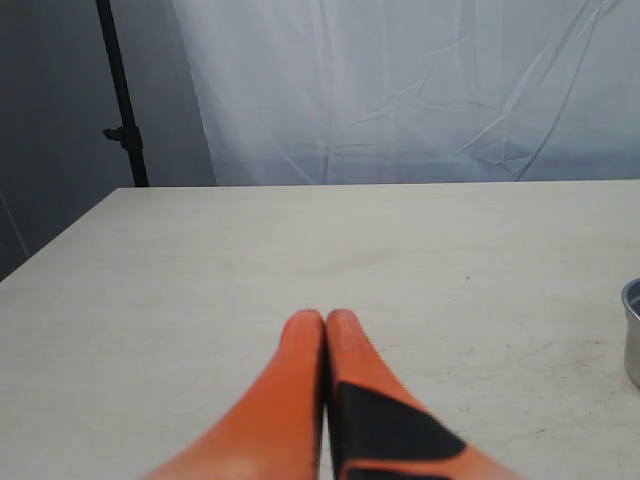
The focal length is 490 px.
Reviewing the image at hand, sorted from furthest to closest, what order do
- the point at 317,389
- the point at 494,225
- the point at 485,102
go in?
the point at 485,102 → the point at 494,225 → the point at 317,389

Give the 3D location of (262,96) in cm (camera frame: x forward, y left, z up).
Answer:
(74.0, 8.4, 18.2)

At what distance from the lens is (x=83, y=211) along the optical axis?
1.245m

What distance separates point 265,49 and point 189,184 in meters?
0.266

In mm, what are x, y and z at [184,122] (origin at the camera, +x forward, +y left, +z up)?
(778, 211, 150)

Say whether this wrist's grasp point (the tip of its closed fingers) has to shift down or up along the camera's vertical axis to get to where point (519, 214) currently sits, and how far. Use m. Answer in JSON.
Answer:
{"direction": "up", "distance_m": 0.036}

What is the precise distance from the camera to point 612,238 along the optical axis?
53.0cm

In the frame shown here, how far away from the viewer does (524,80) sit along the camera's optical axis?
2.237 ft

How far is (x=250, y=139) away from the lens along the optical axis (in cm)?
77.7

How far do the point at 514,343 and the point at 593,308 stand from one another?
0.089m

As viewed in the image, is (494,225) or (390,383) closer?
(390,383)

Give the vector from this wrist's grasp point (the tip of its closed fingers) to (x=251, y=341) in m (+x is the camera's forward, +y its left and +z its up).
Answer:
(0.305, 0.060, -0.075)

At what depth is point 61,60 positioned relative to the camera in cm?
105.1

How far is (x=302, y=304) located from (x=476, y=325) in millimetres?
156

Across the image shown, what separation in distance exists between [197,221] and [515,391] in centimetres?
42.7

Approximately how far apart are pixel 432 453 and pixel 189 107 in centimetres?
76.0

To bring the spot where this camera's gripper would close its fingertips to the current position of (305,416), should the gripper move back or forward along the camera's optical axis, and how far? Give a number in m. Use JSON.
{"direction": "back", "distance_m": 0.046}

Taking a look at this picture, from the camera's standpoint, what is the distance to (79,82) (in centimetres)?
107.0

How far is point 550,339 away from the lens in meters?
0.401

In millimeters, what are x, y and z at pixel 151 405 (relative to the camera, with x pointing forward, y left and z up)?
(371, 125, -140)

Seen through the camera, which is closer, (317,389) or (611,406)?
(317,389)

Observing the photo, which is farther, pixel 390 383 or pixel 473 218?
pixel 473 218

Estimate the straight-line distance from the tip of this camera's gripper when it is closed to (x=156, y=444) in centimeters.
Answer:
27.7

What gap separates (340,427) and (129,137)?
30.26 inches

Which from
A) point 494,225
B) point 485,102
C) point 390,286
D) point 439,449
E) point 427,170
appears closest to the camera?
point 439,449

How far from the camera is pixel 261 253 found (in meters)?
0.554

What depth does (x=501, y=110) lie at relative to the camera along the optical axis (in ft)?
2.316
